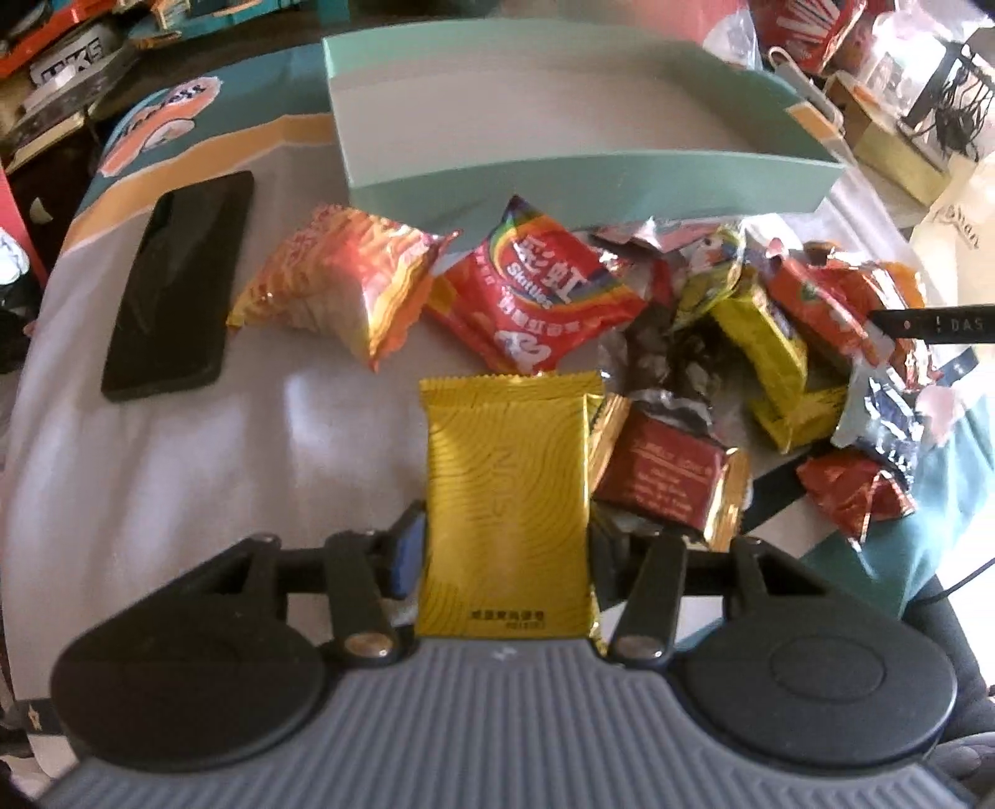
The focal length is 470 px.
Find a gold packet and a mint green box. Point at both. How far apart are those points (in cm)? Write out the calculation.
Gold packet: at (505, 554), depth ≈ 13.2 cm
Mint green box: at (606, 124), depth ≈ 32.6 cm
Offset in the image plane ≈ 28.5 cm
Depth offset = 32.6 - 13.2 = 19.4 cm
Distance = √(offset in the image plane² + depth offset²) = √(28.5² + 19.4²) = 34.5 cm
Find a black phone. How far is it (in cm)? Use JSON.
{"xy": [167, 341], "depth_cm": 19.5}
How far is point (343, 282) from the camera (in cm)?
17.2
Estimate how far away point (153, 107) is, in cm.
31.7
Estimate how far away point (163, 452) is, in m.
0.18
